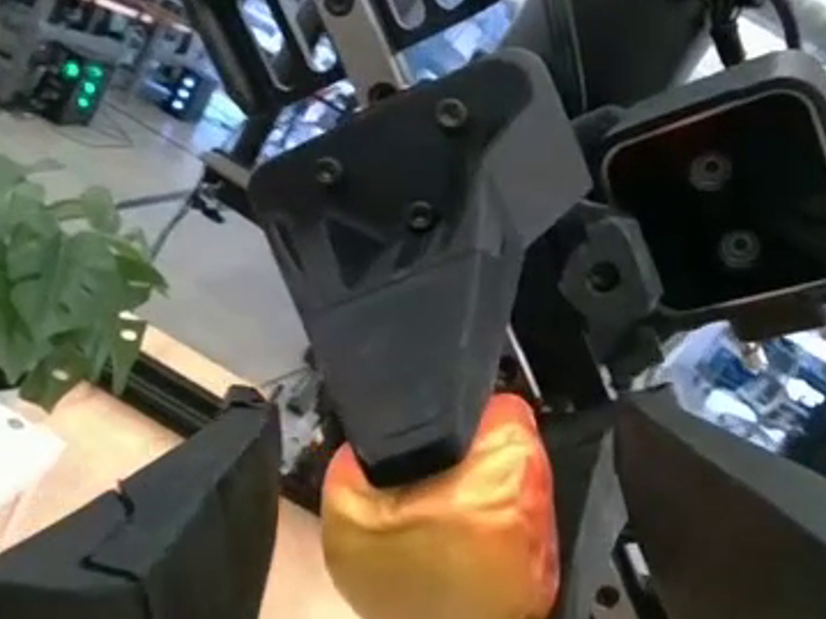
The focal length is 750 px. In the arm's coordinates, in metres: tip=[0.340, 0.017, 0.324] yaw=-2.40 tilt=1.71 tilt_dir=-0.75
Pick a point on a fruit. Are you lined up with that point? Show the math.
Fruit: at (440, 523)
Going straight down, the gripper lands at: (444, 417)
Offset right in the image ≈ 0.000 m
Offset up in the image ≈ -0.024 m
Image right, in the arm's axes = (cos(yaw), sin(yaw)) = (cos(-2.40), sin(-2.40)) = (-0.737, -0.675)
Image up, in the arm's axes = (-sin(yaw), cos(yaw)) = (0.675, -0.737)
Move = offset right × image right + offset up × image up = 0.000 × (-0.737, -0.675) + (-0.024) × (0.675, -0.737) = (-0.016, 0.018) m
Goal = tip + move = (0.340, 0.017) + (-0.016, 0.018) = (0.324, 0.035) m
Distance to move = √((-0.016)² + 0.018²) = 0.024 m
Lined up (within 0.02 m)? 0.024 ≥ 0.02, so no
